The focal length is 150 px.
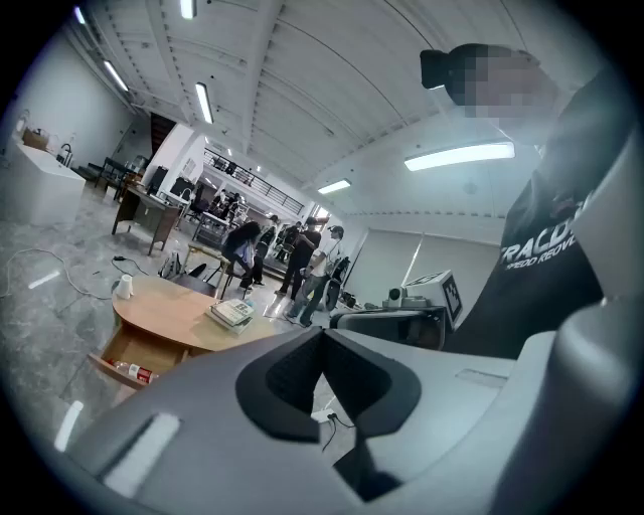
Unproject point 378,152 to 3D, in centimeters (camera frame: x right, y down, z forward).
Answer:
(87.9, -156.2, 196.4)

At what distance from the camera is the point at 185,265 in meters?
1.050

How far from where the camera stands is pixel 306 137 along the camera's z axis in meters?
2.375

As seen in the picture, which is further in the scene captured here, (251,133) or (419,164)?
(251,133)

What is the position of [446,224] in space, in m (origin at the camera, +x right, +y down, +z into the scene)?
(2.492, -0.606, 2.489)

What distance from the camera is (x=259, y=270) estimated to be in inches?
90.94

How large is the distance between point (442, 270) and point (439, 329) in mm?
3209

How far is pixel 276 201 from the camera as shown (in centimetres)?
521.0

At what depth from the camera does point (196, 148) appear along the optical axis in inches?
143.46

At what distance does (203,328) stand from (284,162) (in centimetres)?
418.5

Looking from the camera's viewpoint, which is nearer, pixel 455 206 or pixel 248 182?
pixel 455 206

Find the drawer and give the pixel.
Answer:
(136, 361)

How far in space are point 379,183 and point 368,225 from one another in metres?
1.726

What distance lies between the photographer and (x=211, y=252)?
1177 millimetres

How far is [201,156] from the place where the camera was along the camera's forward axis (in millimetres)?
4630

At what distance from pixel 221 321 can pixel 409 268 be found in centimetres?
341.0

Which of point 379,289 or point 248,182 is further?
point 248,182

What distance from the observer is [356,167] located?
8.609 feet
